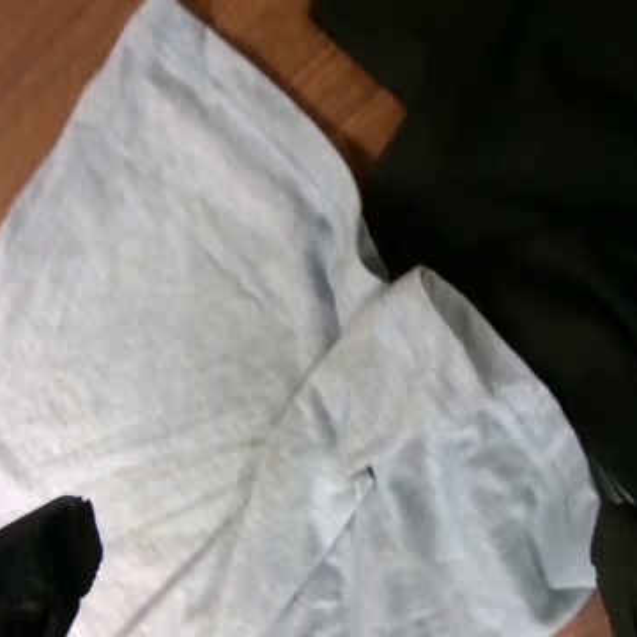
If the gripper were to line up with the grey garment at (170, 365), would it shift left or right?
left
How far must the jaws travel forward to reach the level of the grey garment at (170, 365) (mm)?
152mm
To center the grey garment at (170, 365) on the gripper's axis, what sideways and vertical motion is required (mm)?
left 79mm, then down 55mm
